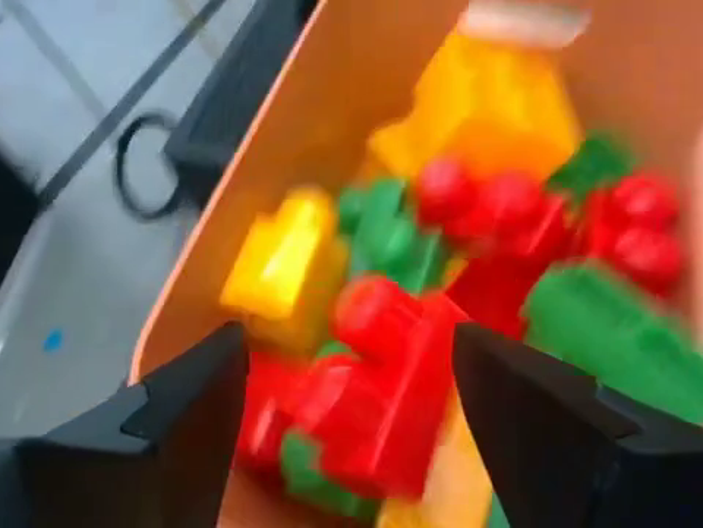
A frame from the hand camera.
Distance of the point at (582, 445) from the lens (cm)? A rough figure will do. 7
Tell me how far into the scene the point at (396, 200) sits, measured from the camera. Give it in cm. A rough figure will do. 23
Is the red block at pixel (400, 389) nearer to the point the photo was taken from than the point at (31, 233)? Yes.
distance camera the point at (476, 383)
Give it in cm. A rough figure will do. 10
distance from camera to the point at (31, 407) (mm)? 1088
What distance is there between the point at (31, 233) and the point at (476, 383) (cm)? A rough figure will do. 159
